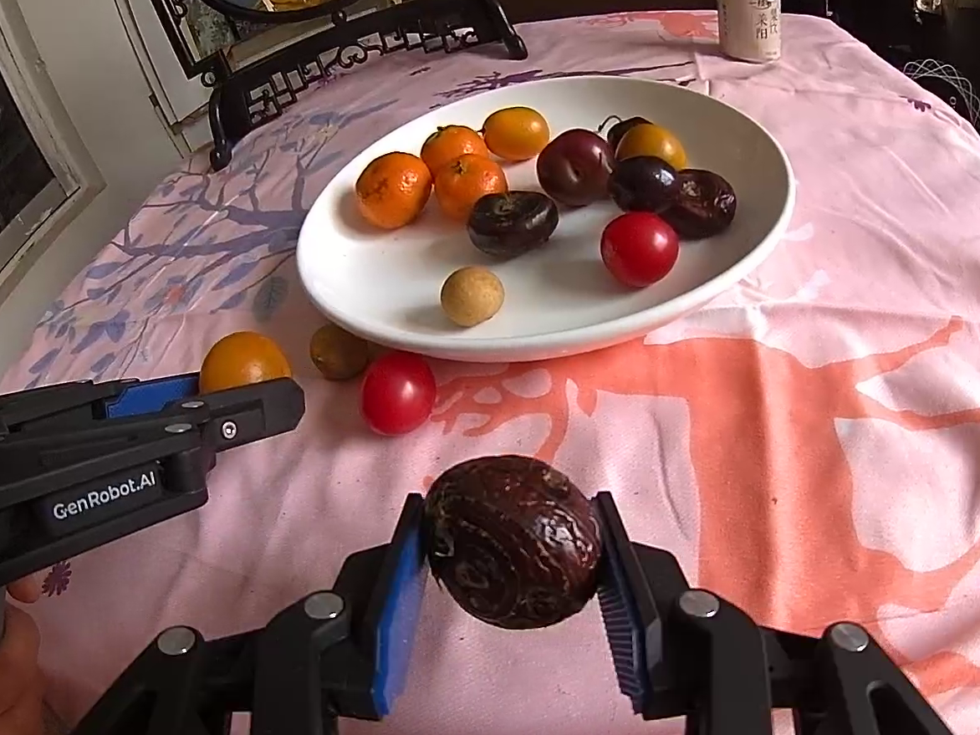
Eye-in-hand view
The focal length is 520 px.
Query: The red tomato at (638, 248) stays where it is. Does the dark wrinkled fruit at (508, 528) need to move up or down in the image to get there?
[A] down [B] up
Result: B
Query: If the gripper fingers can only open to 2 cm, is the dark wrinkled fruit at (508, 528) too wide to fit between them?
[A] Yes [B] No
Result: A
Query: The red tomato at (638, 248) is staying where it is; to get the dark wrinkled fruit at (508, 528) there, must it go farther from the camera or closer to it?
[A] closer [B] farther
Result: B
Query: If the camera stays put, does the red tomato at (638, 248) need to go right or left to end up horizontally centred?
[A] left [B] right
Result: A
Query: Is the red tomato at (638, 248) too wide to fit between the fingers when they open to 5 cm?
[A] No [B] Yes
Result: A
